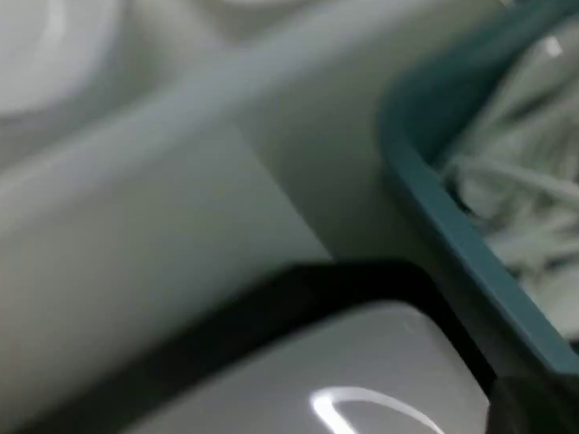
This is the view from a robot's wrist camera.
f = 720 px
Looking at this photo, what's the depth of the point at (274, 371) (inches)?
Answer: about 14.8 in
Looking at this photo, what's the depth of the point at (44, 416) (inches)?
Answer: about 13.6 in
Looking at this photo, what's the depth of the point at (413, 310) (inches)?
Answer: about 15.7 in
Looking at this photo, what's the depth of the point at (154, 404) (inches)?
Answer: about 14.0 in
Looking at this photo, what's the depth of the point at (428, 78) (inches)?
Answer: about 13.6 in
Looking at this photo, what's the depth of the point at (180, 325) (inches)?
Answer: about 14.5 in
